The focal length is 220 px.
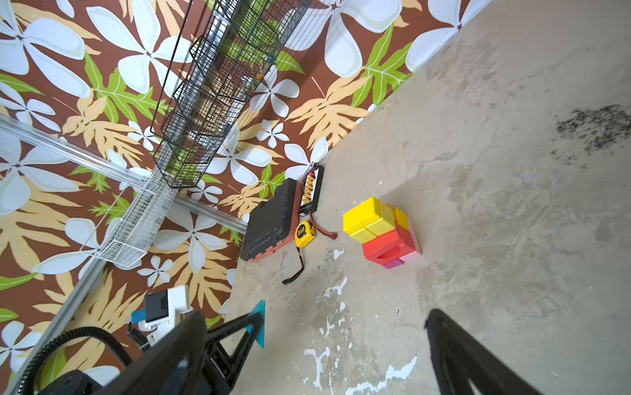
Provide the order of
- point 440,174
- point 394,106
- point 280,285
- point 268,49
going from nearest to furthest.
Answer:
point 440,174 → point 268,49 → point 394,106 → point 280,285

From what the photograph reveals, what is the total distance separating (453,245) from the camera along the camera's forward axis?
29.6 centimetres

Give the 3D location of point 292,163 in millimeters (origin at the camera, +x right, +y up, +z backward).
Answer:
(-79, 107, -776)

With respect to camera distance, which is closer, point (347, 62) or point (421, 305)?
point (421, 305)

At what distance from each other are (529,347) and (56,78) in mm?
1021

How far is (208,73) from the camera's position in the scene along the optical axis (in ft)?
1.704

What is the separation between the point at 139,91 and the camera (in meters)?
0.590

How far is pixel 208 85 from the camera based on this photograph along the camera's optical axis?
540 millimetres

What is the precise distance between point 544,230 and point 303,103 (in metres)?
0.546

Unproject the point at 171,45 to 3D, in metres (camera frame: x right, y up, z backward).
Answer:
(-0.333, 0.326, -0.512)

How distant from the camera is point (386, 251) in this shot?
12.43 inches

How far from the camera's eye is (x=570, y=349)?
7.46 inches

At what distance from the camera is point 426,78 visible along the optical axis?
0.478 meters

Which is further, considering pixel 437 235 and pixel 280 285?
pixel 280 285

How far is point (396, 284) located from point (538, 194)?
19.9 cm

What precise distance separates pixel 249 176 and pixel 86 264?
20.56 inches

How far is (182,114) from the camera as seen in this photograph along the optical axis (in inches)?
22.94

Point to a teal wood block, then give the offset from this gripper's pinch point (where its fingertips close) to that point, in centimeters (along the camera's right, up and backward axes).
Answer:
(262, 334), offset (-7.4, -13.2, -21.9)
